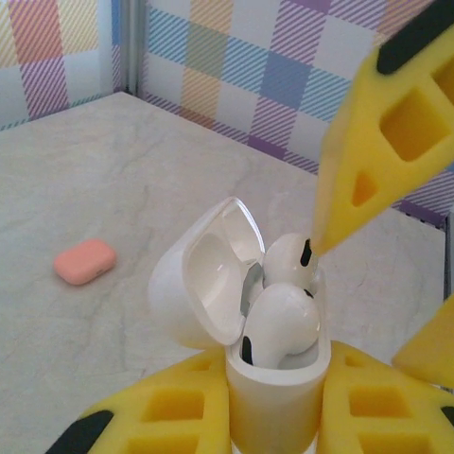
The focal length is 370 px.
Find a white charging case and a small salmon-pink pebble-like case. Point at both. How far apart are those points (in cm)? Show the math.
White charging case: pixel (272, 392), depth ≈ 6.5 cm
Small salmon-pink pebble-like case: pixel (85, 261), depth ≈ 39.3 cm
Difference across the image ≈ 19.9 cm
Depth difference = 39.3 - 6.5 = 32.8 cm
Straight-line distance = √(difference across the image² + depth difference²) = √(19.9² + 32.8²) = 38.4 cm
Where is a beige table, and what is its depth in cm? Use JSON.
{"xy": [60, 181], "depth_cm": 51.2}
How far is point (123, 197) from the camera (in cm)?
52.1
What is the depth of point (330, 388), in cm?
6.6
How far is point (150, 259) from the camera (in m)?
0.444
